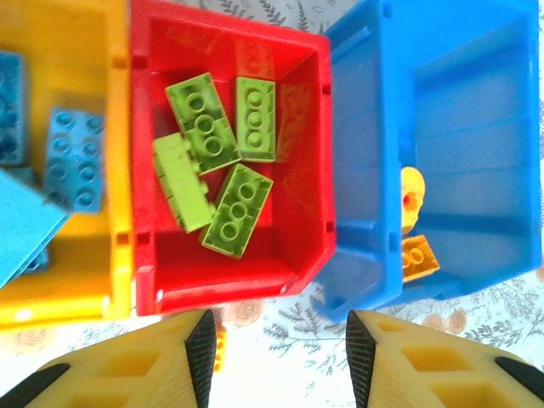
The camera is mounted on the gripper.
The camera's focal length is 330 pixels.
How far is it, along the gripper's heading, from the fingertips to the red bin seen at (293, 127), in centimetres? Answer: 17.6 cm.
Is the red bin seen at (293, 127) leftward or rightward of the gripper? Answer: Right.
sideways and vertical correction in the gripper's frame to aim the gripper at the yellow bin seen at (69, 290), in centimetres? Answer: Left: 12.1 cm, then down: 5.6 cm.
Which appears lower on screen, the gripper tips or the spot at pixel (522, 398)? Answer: The spot at pixel (522, 398).
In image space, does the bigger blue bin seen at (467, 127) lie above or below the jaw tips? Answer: Above.
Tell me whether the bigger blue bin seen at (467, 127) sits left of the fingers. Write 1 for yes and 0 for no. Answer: 0
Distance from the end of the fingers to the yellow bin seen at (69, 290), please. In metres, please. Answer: 0.156 m.
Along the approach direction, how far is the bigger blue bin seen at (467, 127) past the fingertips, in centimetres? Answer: 22.2 cm.
